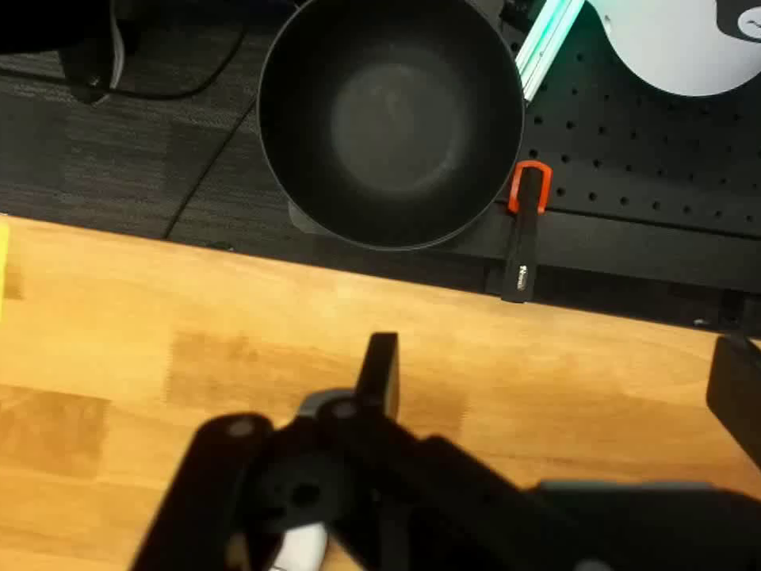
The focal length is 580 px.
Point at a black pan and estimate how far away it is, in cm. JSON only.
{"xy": [392, 120], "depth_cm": 49.2}
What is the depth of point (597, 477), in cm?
54.9
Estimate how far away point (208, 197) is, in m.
1.43
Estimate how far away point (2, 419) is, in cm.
53.1
